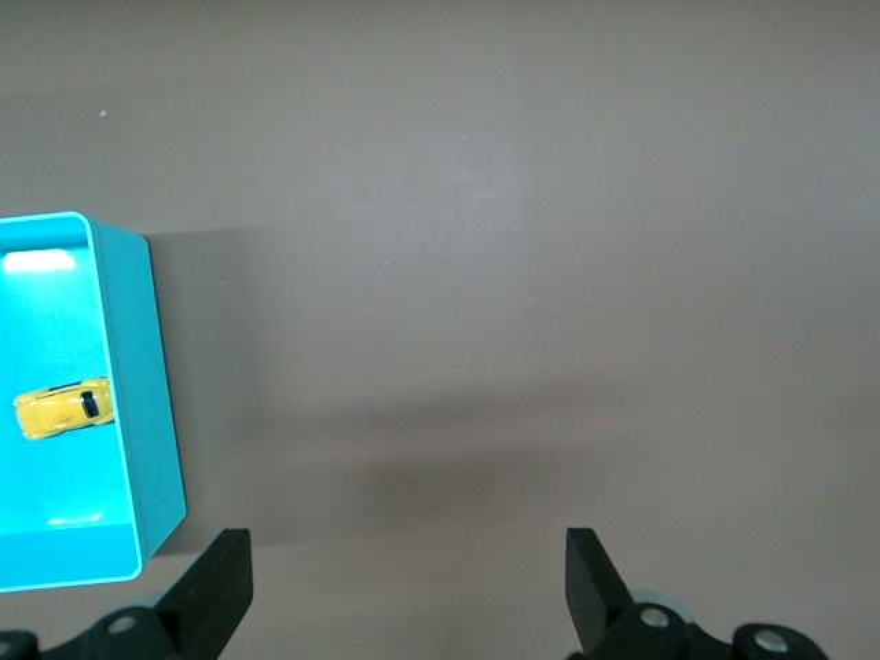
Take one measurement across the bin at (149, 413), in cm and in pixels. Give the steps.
Real span ~ 31.9 cm
Edge pixels: (93, 222), (93, 583)
Apparent span = 583 - 222 = 361 px
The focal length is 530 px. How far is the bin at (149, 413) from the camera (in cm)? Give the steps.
Depth = focal length * real span / apparent span = 530 * 31.9 / 361 = 46.8 cm
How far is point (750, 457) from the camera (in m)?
0.556
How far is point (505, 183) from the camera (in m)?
0.528
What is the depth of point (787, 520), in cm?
56.4
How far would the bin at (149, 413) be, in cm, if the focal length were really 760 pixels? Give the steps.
Depth = focal length * real span / apparent span = 760 * 31.9 / 361 = 67.2 cm
